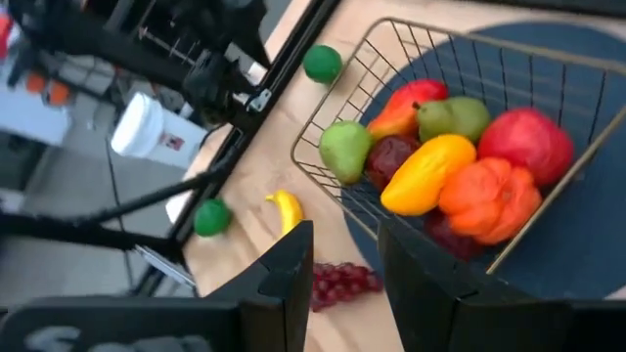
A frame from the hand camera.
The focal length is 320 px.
In the picture, is the green pear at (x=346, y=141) further left or further right than the red apple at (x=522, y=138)?
left
If the yellow banana stays put, which way does the red apple go to reach it, right or left?
left
is the red apple down or up from the yellow banana in the frame
up
